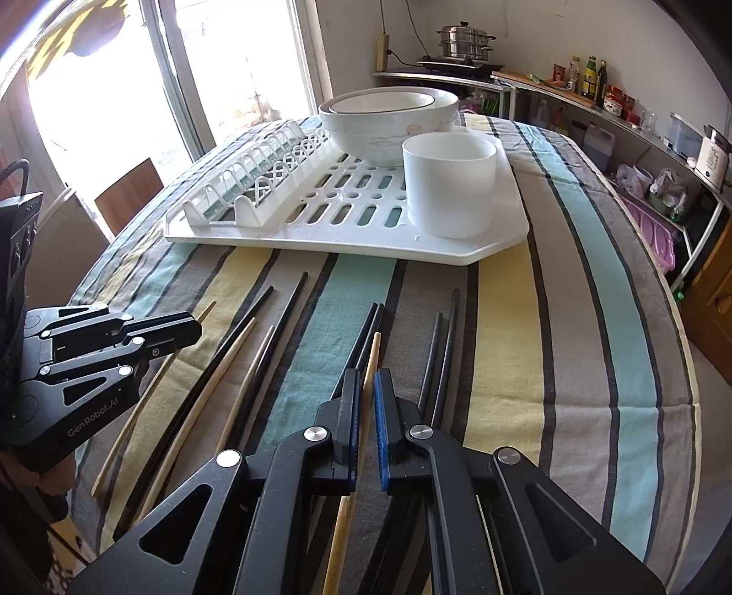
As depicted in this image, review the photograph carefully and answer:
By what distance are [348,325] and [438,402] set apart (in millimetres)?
71

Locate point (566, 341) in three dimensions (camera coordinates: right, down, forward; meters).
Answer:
(0.129, 0.022, 0.145)

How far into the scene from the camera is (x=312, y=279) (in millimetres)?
200

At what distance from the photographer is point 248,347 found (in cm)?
17.2

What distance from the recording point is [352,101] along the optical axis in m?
0.279

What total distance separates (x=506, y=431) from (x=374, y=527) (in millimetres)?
81

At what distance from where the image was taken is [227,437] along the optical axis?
13.6 centimetres

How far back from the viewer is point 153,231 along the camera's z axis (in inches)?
11.89

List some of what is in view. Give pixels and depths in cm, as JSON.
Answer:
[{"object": "tablecloth", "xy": [503, 343], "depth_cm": 15.2}]

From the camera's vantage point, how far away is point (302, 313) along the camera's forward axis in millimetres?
182

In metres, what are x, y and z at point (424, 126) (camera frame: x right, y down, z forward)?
(0.056, -0.166, 0.217)

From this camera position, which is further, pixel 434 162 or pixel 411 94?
pixel 411 94

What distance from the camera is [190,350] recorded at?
0.573 feet

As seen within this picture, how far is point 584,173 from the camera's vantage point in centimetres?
27.1

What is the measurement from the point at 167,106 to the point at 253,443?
1312 millimetres

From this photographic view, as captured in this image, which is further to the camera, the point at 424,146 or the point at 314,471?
the point at 424,146

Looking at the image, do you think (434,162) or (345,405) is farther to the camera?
(434,162)

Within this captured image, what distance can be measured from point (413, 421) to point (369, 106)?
0.345 m
